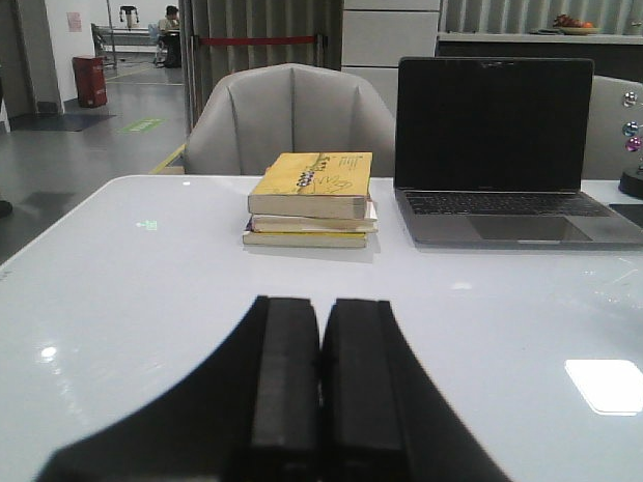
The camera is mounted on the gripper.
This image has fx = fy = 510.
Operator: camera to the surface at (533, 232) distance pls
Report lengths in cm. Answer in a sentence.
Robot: The camera is 65.6cm from the surface at (533, 232).
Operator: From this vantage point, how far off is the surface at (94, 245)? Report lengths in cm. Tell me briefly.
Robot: Roughly 62.8cm from the viewpoint.
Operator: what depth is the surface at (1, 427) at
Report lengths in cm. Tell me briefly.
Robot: Maybe 35.4cm.
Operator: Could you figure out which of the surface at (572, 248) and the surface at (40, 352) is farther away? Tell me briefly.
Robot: The surface at (572, 248), by depth.
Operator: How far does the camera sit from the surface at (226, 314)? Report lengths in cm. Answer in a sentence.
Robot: It's 48.9cm away.
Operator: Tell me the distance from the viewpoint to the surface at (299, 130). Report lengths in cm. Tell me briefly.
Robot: Approximately 114.2cm.
